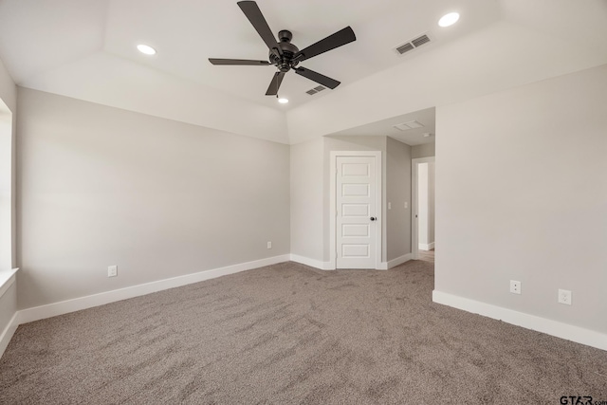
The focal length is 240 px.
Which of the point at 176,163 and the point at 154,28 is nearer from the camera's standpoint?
the point at 154,28

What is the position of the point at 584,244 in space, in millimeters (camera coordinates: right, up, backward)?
(2500, -371, -2125)

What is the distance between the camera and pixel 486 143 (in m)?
2.62

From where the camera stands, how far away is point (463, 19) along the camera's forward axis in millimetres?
2006

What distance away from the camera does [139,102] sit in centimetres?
306

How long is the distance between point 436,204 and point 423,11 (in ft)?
6.58

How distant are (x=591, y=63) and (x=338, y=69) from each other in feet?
7.30

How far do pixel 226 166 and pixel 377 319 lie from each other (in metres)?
3.15

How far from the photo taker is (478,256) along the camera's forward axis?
2699 mm

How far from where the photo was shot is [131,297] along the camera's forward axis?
309 cm

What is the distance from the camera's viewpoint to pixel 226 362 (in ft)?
6.14

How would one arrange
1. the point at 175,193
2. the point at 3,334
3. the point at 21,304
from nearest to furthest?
the point at 3,334
the point at 21,304
the point at 175,193

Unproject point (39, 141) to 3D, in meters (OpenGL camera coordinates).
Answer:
(-2.80, 0.64, -2.54)

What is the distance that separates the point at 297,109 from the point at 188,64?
5.95 ft

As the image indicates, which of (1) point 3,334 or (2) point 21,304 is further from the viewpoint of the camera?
(2) point 21,304

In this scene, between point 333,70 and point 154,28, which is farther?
point 333,70

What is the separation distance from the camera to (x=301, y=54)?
2029 millimetres

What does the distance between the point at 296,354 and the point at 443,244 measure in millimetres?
2161

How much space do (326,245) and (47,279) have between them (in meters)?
3.69

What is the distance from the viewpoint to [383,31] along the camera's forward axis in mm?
2174

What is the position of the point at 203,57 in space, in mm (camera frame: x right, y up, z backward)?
(-1086, 1575, -2594)

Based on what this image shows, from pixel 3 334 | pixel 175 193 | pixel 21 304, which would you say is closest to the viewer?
pixel 3 334

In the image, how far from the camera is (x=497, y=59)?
226cm
